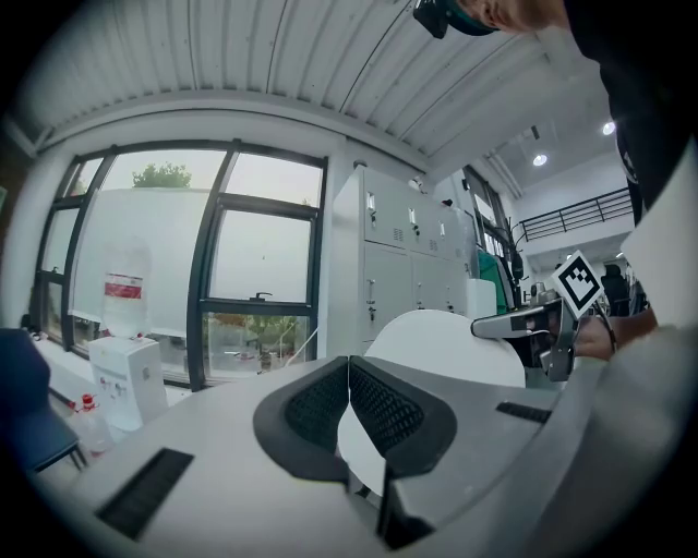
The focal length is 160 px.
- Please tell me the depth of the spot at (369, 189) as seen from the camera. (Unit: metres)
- ~0.834 m
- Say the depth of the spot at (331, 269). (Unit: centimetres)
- ~109.8 cm
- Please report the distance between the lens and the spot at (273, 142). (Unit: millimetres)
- ~1347 mm
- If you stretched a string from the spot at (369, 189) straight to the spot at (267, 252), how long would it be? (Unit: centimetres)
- ~95.0 cm
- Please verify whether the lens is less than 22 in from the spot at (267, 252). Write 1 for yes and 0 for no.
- 0
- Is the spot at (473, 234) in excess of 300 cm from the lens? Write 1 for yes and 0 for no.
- 0
